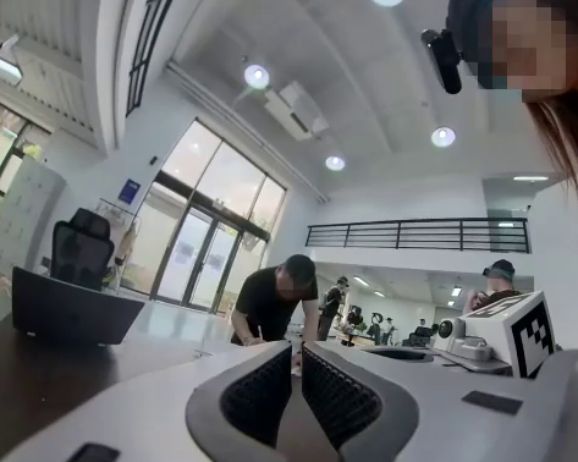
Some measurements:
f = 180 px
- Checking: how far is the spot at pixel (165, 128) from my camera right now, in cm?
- Its depth is about 340.1 cm.
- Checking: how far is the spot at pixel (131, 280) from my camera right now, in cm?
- Its depth is about 308.6 cm.
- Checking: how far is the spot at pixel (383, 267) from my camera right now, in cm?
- Its depth is about 422.1 cm.
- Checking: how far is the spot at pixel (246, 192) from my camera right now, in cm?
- Its depth is about 513.5 cm.
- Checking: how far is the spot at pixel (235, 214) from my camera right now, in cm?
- Its depth is about 485.5 cm.
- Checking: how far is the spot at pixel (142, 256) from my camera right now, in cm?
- Its depth is about 328.3 cm.
